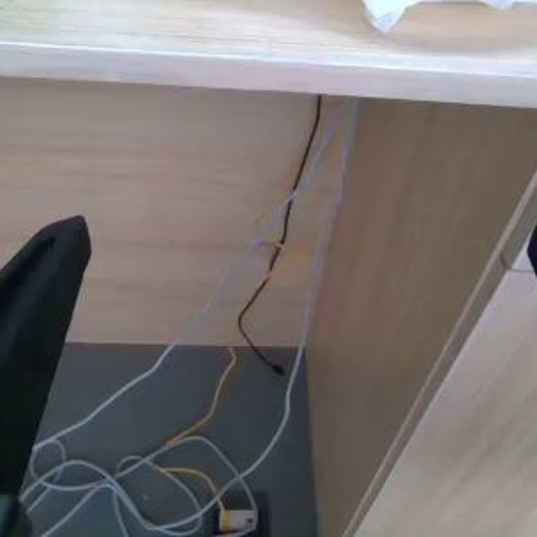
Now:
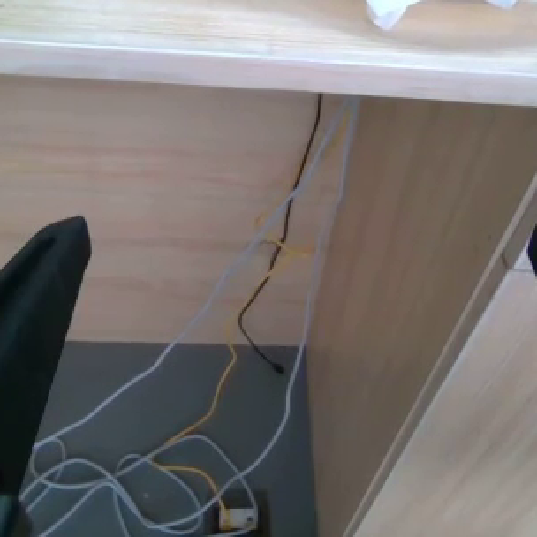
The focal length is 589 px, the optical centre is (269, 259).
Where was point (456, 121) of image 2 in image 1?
[455, 122]
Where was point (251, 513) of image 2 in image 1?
[251, 514]
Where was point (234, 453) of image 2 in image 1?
[233, 454]
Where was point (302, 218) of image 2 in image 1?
[302, 219]
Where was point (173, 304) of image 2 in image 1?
[173, 306]
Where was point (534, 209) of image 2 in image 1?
[533, 209]
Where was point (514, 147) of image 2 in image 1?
[513, 148]
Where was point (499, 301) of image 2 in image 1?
[497, 301]
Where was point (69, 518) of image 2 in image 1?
[69, 519]
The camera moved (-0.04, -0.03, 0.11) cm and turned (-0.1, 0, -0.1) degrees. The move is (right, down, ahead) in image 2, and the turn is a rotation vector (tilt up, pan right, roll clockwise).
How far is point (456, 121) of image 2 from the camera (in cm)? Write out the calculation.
Match in image 1: (455, 122)
Lens distortion: small
Without the rotation = (455, 122) rotated by (0.1, 0, 0.1) degrees = (455, 121)
Parallax in x = 455 - 456 = -1 px, too small to triangulate
Estimated depth ≈ 51.6 cm
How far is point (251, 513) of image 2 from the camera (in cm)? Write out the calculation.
Match in image 1: (251, 514)
Lens distortion: small
Without the rotation = (251, 514) rotated by (0.1, 0, 0.1) degrees = (251, 513)
Parallax in x = 251 - 251 = 0 px, too small to triangulate
Estimated depth ≈ 107.7 cm
